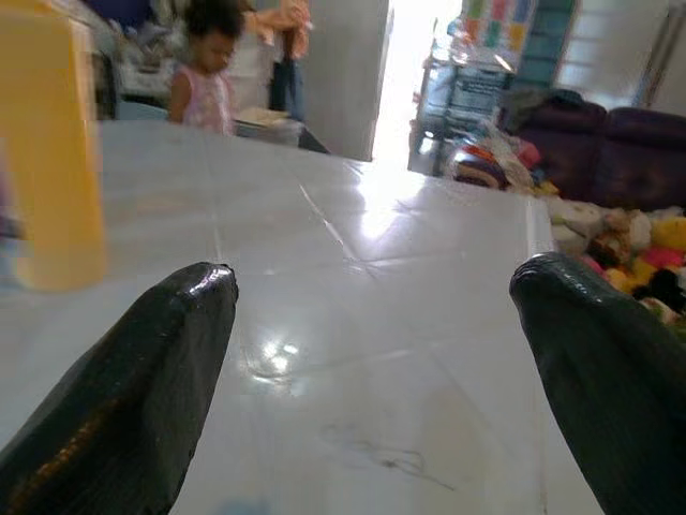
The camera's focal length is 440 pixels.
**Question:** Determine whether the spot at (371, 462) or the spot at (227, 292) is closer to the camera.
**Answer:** the spot at (227, 292)

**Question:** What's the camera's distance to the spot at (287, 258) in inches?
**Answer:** 13.1 inches

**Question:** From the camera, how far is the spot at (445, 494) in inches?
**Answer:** 6.4 inches

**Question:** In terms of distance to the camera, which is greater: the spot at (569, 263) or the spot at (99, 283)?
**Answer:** the spot at (99, 283)

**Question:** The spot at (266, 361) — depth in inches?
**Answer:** 8.7 inches

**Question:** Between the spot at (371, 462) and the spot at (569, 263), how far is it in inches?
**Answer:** 4.9 inches

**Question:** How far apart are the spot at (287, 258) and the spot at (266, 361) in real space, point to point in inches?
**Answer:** 4.8 inches

